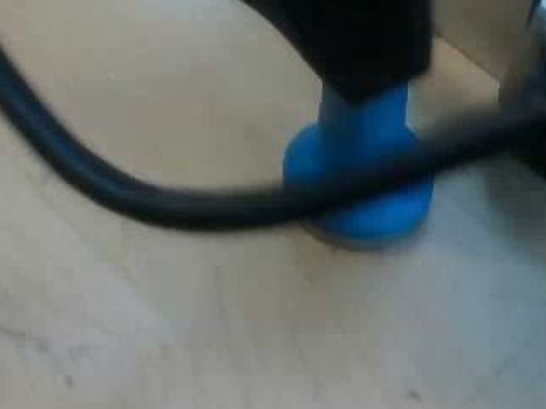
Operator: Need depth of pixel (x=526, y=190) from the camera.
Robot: about 356 mm
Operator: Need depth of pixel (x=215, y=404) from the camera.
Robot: about 306 mm
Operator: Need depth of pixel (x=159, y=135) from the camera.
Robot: about 374 mm
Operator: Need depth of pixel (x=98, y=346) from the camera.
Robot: about 319 mm
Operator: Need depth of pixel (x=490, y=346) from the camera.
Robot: about 316 mm
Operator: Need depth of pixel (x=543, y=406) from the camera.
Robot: about 303 mm
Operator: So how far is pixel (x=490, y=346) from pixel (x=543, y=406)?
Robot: about 25 mm
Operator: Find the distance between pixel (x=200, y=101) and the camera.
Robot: about 384 mm
